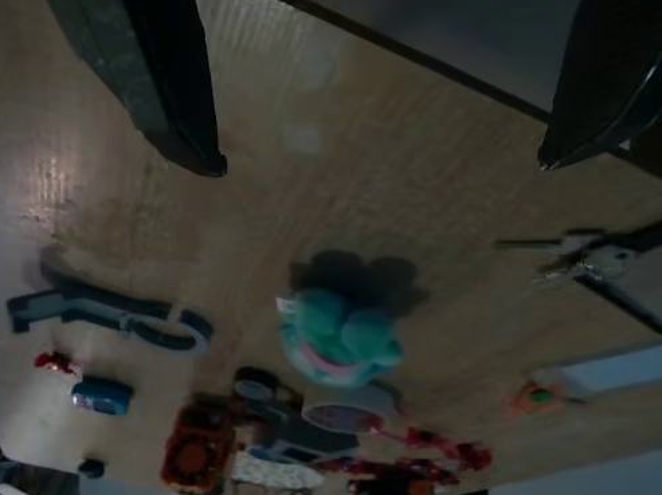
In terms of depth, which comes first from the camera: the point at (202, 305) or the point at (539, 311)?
point at (539, 311)
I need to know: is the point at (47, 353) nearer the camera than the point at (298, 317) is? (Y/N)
N.
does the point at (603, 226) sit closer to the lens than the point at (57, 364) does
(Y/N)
Y.
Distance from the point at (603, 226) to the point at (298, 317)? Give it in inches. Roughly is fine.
7
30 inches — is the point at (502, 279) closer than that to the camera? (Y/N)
Y.
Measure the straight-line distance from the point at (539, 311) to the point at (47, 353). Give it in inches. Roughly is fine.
19
